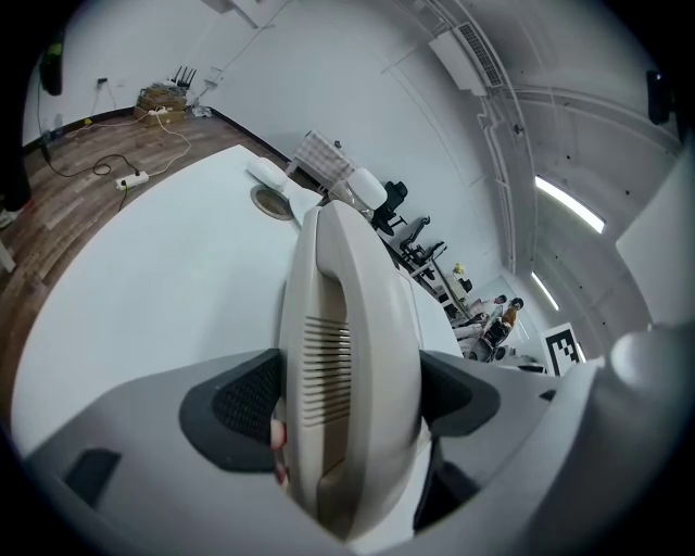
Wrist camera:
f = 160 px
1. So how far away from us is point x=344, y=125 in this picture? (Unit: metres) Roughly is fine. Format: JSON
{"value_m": 1.9}
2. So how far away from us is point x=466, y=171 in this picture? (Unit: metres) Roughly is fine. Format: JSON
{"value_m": 2.4}
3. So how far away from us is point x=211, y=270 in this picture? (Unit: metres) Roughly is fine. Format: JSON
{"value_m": 0.1}
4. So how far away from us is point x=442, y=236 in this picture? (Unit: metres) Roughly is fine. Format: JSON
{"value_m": 3.5}
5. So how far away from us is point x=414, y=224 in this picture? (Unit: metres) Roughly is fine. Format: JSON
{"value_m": 3.3}
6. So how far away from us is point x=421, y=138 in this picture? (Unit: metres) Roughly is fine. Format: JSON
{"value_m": 2.1}
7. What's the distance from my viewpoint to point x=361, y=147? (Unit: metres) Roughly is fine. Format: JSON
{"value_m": 2.2}
